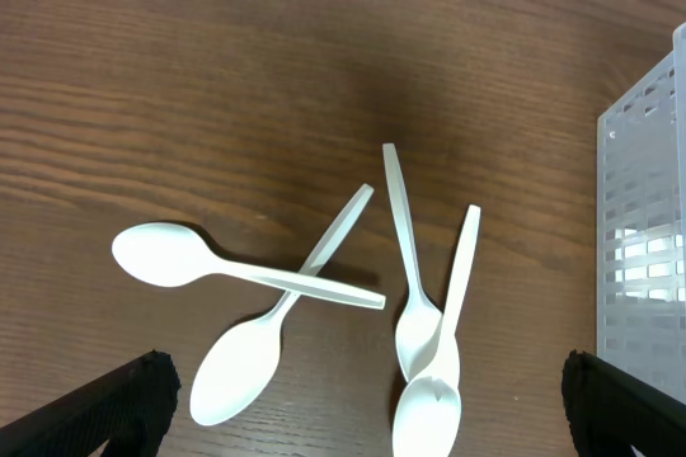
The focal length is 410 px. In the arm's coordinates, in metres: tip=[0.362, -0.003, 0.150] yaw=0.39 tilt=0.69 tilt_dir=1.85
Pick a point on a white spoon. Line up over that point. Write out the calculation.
White spoon: pixel (239, 366)
Where the gripper would land: (337, 343)
Gap right in the image: about -0.055 m
Gap up in the image: about -0.013 m
Image right, in the arm's axes = (cos(yaw), sin(yaw)) = (cos(0.39), sin(0.39)) = (0.925, 0.380)
Image up, in the arm's axes = (-sin(yaw), cos(yaw)) = (-0.380, 0.925)
Move = gap right * image right + gap up * image up = -0.055 * (0.925, 0.380) + (-0.013) * (-0.380, 0.925) = (-0.046, -0.033) m
New position = tip + move = (0.362, -0.003) + (-0.046, -0.033) = (0.316, -0.036) m
Length of the move = sqrt((-0.046)^2 + (-0.033)^2) = 0.057 m
Lined up before the move (within 0.02 m)? 0.057 >= 0.02, so no
